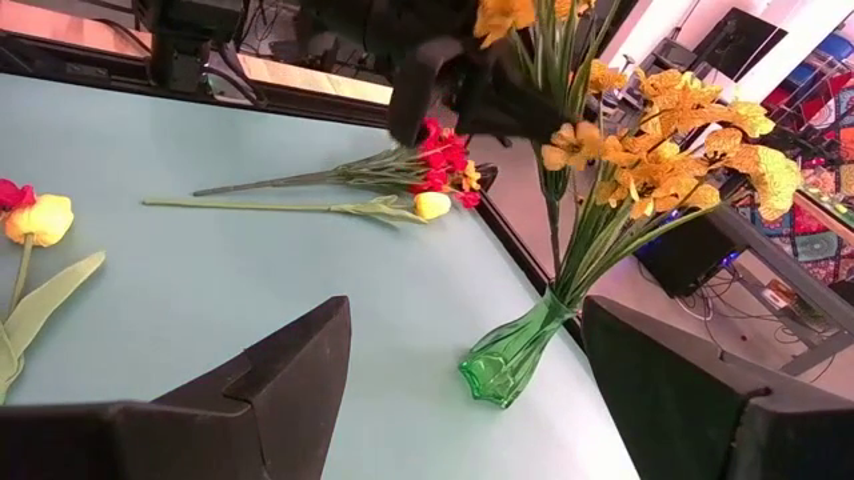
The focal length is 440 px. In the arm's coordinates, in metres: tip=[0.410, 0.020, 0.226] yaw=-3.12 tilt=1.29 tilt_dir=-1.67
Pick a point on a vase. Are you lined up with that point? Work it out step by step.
Vase: at (499, 362)
Going straight down, the gripper lands: below the image
Error right in the image: about 0.131 m
Error up in the image: about 0.149 m
Image right, in the arm's axes = (cos(yaw), sin(yaw)) = (cos(-3.12), sin(-3.12)) = (-1.000, -0.022)
Image up, in the arm's axes = (-sin(yaw), cos(yaw)) = (0.022, -1.000)
Move = error right * image right + error up * image up = 0.131 * (-1.000, -0.022) + 0.149 * (0.022, -1.000) = (-0.128, -0.152) m
Target = tip + move = (0.410, 0.020) + (-0.128, -0.152) = (0.282, -0.132) m
Distance to move = sqrt((-0.128)^2 + (-0.152)^2) = 0.199 m
Lined up (within 0.02 m)? 0.199 >= 0.02, so no
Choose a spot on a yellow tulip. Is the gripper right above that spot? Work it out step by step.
Yellow tulip: at (46, 219)
Going straight down, the gripper lands: below the image
Error right in the image: about -0.222 m
Error up in the image: about 0.171 m
Image right, in the arm's axes = (cos(yaw), sin(yaw)) = (cos(-3.12), sin(-3.12)) = (-1.000, -0.022)
Image up, in the arm's axes = (-sin(yaw), cos(yaw)) = (0.022, -1.000)
Move = error right * image right + error up * image up = -0.222 * (-1.000, -0.022) + 0.171 * (0.022, -1.000) = (0.226, -0.166) m
Target = tip + move = (0.410, 0.020) + (0.226, -0.166) = (0.636, -0.146) m
Distance to move = sqrt(0.226^2 + (-0.166)^2) = 0.280 m
Lined up (within 0.02 m)? 0.280 >= 0.02, so no
